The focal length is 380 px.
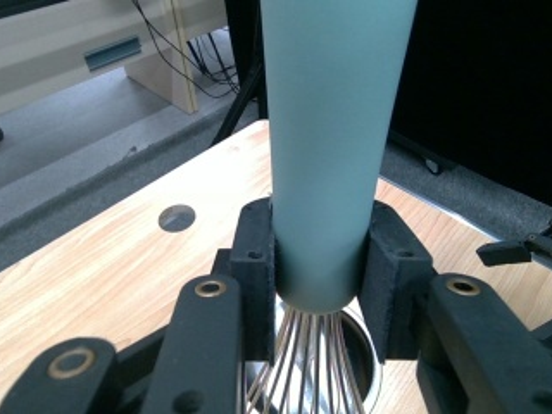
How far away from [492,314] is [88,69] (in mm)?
1498

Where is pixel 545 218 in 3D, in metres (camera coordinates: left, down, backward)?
(-0.908, 0.038, -1.255)

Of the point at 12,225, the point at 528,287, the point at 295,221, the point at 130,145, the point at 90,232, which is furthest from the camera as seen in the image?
the point at 130,145

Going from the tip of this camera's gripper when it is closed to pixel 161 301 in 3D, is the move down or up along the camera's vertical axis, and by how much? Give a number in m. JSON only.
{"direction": "down", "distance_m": 0.097}

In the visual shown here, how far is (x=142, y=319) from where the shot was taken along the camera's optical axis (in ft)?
1.311

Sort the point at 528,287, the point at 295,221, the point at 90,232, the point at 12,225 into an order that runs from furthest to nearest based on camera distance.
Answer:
the point at 12,225 → the point at 90,232 → the point at 528,287 → the point at 295,221

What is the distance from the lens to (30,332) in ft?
1.286

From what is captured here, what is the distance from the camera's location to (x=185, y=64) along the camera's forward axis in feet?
5.046

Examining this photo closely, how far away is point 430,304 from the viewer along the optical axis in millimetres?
70

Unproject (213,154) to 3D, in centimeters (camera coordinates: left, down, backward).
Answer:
(9.9, -8.2, -58.6)

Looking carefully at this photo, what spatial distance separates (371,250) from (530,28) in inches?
45.22

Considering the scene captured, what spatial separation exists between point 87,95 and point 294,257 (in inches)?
80.05

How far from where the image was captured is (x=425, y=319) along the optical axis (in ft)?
0.240

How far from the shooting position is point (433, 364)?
0.071 metres

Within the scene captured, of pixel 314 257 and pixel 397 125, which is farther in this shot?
pixel 397 125

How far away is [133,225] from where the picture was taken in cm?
49.0

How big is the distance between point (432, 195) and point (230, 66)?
1.169 metres

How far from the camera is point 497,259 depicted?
1.150 ft

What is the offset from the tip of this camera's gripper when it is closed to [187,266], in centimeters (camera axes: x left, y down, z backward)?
(11.5, 6.3, -33.2)

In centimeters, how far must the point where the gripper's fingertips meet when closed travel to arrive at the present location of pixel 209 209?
40.7

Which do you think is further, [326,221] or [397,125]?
[397,125]

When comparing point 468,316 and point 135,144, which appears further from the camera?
point 135,144

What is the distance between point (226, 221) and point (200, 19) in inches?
50.36

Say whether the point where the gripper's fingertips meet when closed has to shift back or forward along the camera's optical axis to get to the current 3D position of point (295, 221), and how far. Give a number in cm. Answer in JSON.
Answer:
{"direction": "back", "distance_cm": 3.0}

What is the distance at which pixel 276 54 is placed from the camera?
2.58 inches

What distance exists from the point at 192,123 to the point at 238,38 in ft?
1.481

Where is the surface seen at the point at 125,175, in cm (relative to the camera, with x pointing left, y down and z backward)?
(57.4, -12.1, -141.7)
